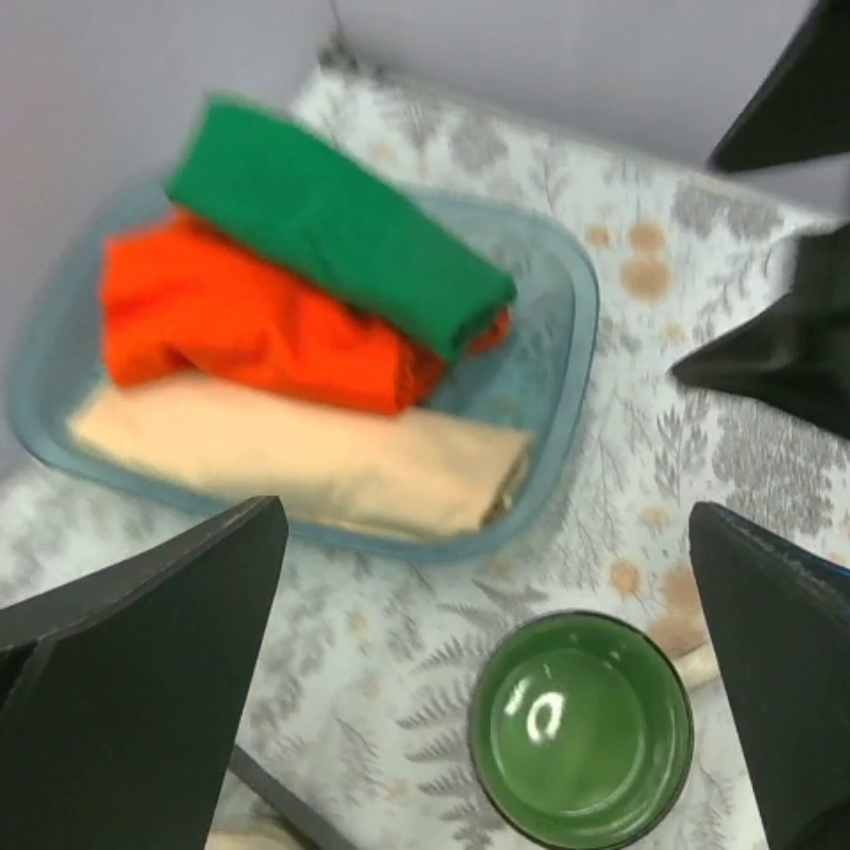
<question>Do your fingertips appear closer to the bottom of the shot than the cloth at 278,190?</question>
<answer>yes</answer>
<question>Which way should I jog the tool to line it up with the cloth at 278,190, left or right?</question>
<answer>left</answer>
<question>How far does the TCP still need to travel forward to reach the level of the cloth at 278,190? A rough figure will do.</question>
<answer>32 centimeters</answer>
